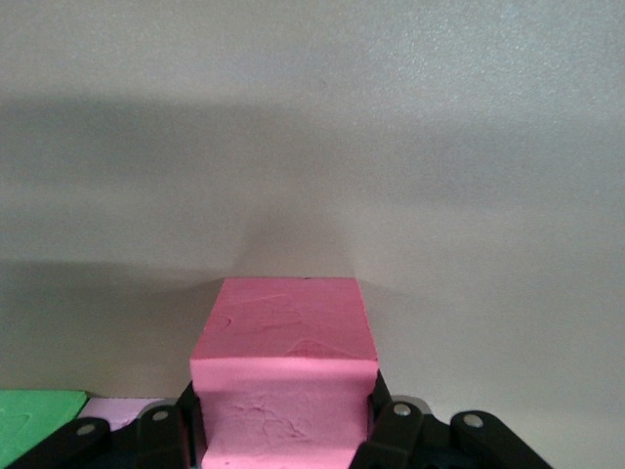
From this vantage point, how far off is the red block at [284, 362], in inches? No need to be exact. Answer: Around 4 in
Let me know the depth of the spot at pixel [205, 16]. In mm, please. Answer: Around 132 mm
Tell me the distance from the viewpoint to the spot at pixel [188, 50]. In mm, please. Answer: Around 135 mm
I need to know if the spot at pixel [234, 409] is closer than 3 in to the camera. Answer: No
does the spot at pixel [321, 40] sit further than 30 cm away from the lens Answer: No
